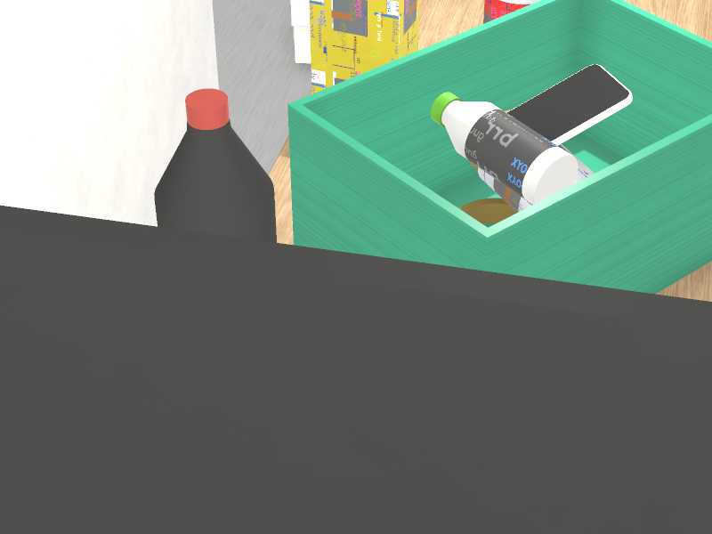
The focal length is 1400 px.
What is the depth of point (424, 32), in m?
1.71
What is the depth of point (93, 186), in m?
1.94
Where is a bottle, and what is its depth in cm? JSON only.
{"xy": [505, 148], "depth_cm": 121.1}
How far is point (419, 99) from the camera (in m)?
1.34
